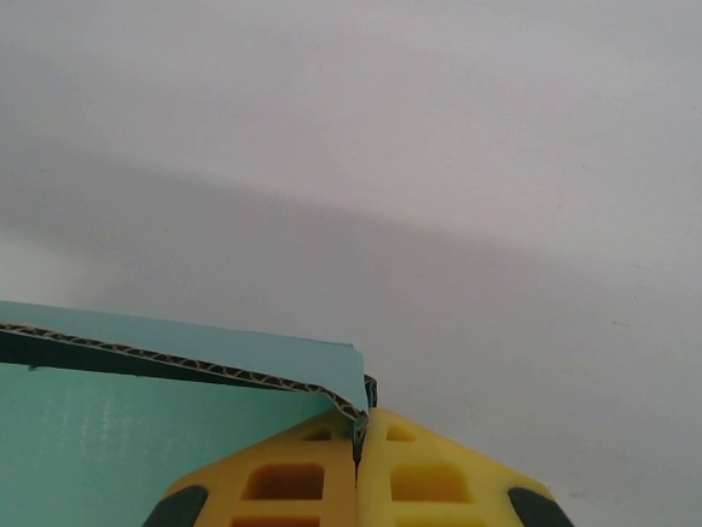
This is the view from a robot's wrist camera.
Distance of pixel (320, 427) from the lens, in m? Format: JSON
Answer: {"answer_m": 0.083}
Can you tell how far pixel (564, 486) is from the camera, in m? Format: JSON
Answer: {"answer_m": 0.196}
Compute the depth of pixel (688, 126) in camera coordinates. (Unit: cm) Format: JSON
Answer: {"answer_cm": 26.2}
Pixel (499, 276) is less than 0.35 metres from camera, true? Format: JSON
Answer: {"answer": true}
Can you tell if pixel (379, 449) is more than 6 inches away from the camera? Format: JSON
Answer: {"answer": false}
